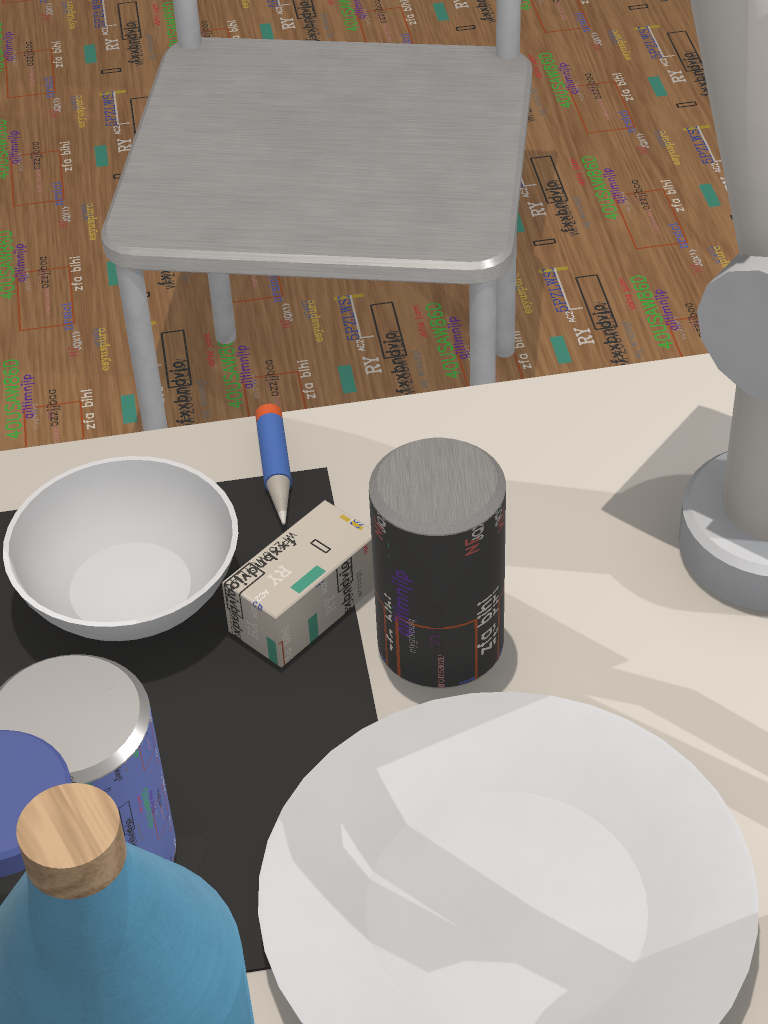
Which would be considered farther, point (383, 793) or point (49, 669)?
point (383, 793)

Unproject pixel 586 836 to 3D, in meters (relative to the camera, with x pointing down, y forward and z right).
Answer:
(0.154, 0.915, 0.096)

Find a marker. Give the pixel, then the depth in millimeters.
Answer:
[274, 456], 1088 millimeters

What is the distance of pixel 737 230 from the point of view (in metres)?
0.90

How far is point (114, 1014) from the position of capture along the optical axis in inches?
22.73

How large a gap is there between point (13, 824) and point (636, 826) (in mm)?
311

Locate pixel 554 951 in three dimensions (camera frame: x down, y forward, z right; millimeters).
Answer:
(199, 872, 77)

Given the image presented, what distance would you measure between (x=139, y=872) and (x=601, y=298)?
7.049ft

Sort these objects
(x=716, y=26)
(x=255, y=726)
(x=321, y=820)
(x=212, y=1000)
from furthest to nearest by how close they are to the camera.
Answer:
(x=255, y=726) > (x=321, y=820) > (x=716, y=26) > (x=212, y=1000)

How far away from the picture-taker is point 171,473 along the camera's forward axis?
1.05 metres

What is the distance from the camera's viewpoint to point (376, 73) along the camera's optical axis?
223.9cm

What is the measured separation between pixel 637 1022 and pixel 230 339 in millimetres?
1862

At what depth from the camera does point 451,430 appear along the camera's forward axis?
1.12 metres

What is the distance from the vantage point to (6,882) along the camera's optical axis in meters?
0.75

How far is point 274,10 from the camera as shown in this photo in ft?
10.54

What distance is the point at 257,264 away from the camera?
6.609 ft

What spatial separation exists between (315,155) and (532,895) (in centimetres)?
137.0

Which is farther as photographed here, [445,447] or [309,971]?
[445,447]

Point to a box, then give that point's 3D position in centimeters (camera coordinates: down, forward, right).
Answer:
(300, 583), at (3.7, 98.7, -4.3)
